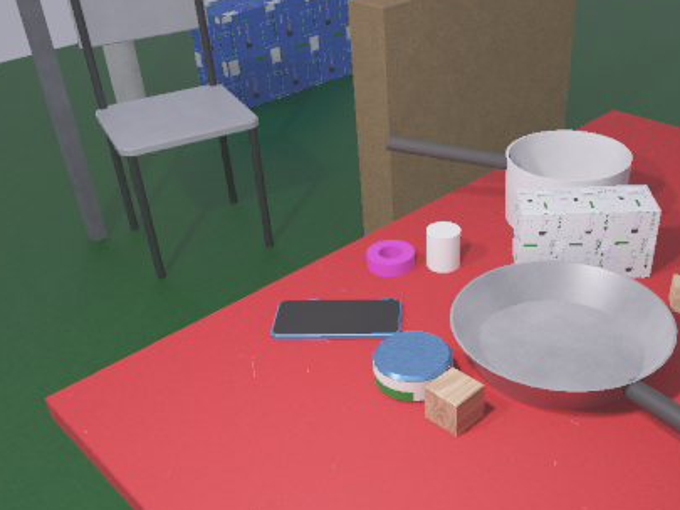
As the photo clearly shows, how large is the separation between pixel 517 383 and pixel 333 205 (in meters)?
2.208

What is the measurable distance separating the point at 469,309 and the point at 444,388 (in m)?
0.158

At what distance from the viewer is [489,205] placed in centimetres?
115.0

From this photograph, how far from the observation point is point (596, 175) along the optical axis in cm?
113.4

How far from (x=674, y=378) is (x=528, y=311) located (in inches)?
7.26

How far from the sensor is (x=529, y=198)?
3.134ft

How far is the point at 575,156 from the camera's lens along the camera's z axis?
1.142m

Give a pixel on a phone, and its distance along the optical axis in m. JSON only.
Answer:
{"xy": [338, 319], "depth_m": 0.918}

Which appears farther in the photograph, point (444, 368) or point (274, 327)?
point (274, 327)

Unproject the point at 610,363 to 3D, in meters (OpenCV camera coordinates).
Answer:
(0.293, 0.117, 0.816)

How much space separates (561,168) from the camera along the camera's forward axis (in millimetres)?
1157

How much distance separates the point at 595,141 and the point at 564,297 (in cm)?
30.8

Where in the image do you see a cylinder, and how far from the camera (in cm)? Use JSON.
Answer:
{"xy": [444, 247], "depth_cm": 98.3}

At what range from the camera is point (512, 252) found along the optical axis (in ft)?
3.369

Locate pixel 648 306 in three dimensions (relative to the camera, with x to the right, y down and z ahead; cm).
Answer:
(34.8, 5.8, 84.8)

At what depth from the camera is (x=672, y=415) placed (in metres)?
0.676

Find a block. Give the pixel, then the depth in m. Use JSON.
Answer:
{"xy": [454, 401], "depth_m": 0.730}

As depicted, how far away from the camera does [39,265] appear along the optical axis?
2703 mm
